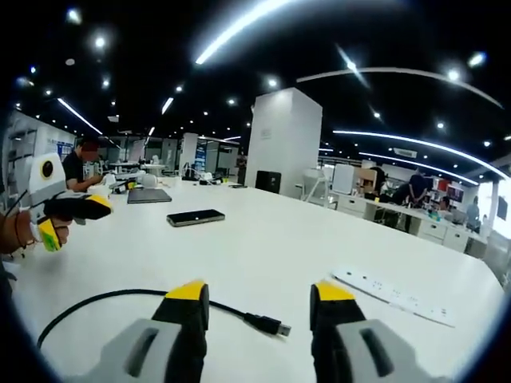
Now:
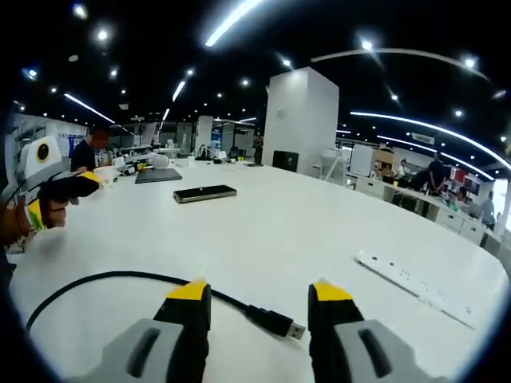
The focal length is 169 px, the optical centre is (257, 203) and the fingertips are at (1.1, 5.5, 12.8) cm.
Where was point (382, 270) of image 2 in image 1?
[355, 283]
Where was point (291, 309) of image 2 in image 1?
[278, 315]
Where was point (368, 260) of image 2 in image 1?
[343, 275]
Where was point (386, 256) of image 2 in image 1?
[361, 270]
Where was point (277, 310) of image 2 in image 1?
[268, 315]
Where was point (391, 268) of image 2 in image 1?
[364, 281]
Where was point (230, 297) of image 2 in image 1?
[229, 307]
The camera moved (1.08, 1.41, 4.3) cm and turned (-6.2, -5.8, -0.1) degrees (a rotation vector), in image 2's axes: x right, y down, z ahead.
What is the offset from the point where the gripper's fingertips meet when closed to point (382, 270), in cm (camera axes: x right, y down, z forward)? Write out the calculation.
In image 1: (355, 283)
Lens distortion: too large to triangulate
Depth by eye ≈ 17.7 cm
Right of the camera ≈ 18.0 cm
Down from the camera ≈ 9.6 cm
From the fingertips = (right, down, depth) − fingertips = (18.0, 9.6, 17.7) − (1.1, 5.5, 12.8) = (16.9, 4.1, 4.9) cm
Between the fingers? no
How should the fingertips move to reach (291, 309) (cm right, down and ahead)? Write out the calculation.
In image 1: (278, 315)
Lens distortion: too large to triangulate
Depth by eye ≈ 13.6 cm
Right of the camera ≈ 3.2 cm
Down from the camera ≈ 10.2 cm
From the fingertips = (right, down, depth) − fingertips = (3.2, 10.2, 13.6) − (1.1, 5.5, 12.8) = (2.1, 4.7, 0.8) cm
Between the fingers? no
